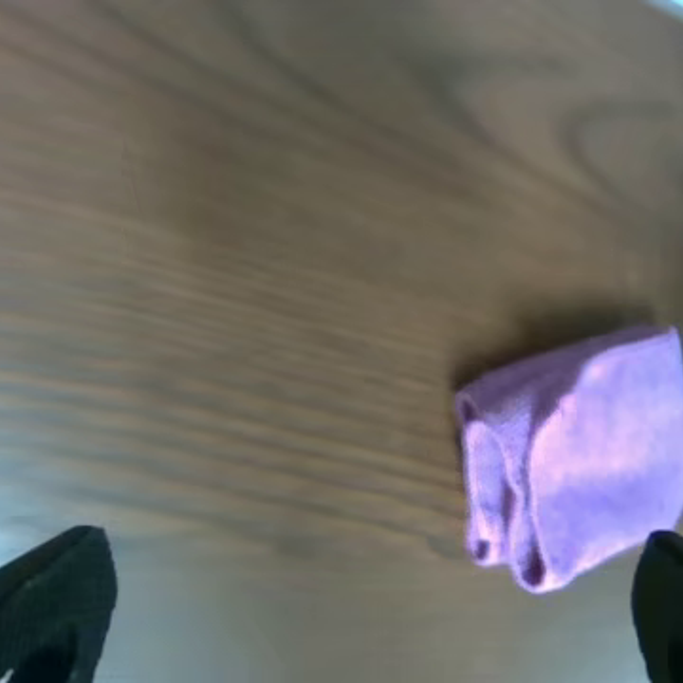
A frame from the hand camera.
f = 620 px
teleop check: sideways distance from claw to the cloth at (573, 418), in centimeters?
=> Right 9.8 cm.
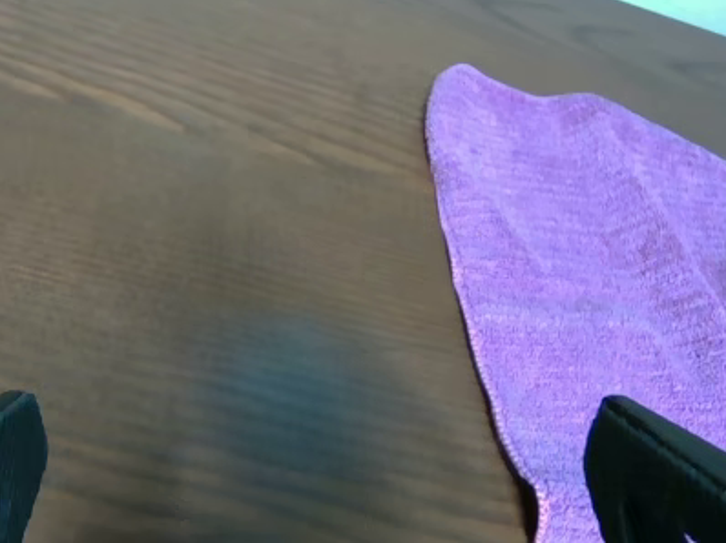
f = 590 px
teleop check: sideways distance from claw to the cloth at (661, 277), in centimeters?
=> Right 20.4 cm.
